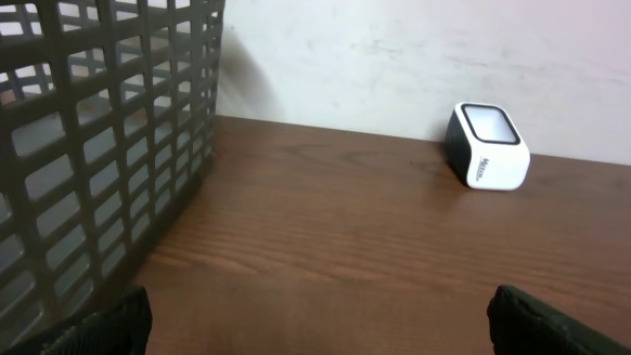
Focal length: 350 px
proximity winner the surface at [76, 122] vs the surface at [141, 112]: The surface at [76, 122]
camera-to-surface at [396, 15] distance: 50.6 cm
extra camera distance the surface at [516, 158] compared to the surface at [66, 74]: 29.7 cm
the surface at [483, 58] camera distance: 53.2 cm
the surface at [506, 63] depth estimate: 53.4 cm
